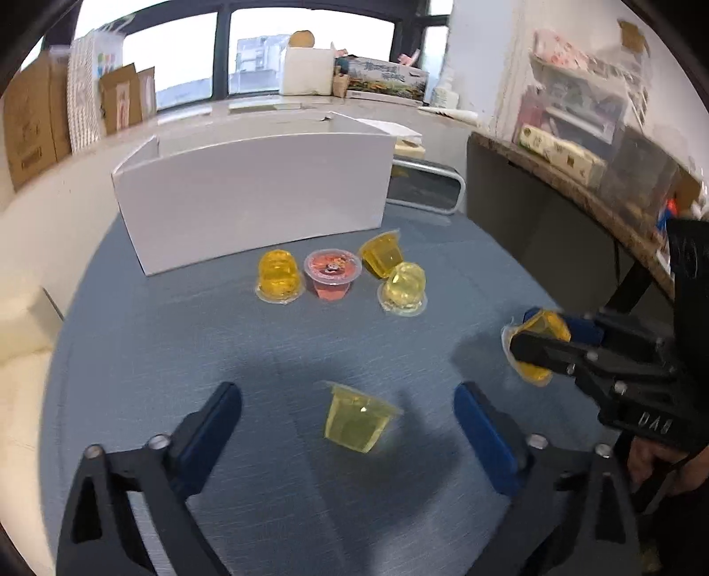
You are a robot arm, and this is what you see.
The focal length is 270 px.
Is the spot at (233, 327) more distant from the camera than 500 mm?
nope
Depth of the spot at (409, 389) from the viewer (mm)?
183 mm
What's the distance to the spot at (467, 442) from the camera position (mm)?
157 mm
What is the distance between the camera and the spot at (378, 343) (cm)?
20.9 cm
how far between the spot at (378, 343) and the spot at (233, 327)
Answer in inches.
4.5 in
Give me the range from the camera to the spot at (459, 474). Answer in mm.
141 mm
